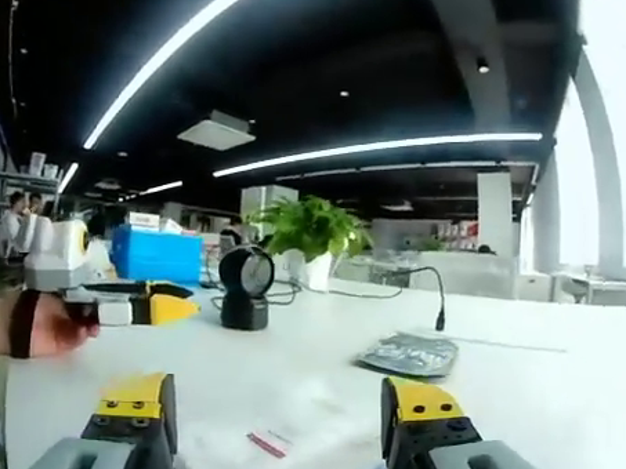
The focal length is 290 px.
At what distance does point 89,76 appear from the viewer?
7.870 feet

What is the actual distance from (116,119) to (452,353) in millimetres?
4978

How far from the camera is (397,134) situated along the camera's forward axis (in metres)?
3.98

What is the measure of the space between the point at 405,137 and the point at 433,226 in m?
2.08

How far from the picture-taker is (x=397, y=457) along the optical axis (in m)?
0.06

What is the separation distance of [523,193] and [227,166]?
19.541 ft

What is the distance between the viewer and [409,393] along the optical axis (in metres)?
0.09

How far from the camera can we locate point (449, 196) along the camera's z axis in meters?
5.28

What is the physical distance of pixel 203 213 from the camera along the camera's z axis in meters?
5.48

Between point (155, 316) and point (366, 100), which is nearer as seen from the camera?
point (155, 316)

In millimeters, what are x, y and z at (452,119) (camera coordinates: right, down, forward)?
(1861, -1516, 3348)

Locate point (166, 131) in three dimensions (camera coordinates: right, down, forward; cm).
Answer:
(-234.5, -169.5, 412.2)

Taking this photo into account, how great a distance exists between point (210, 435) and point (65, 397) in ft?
0.44

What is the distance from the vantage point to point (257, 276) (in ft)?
1.53

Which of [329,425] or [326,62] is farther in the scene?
[326,62]

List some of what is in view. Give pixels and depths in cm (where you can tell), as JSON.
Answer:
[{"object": "white table", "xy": [607, 382]}, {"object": "green potted plant", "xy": [310, 231], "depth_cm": 93.5}, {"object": "thin black gooseneck stalk", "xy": [440, 295]}, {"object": "blue box", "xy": [156, 254], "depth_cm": 65.7}]

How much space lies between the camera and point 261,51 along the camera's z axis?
2481mm

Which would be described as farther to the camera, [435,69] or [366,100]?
[366,100]
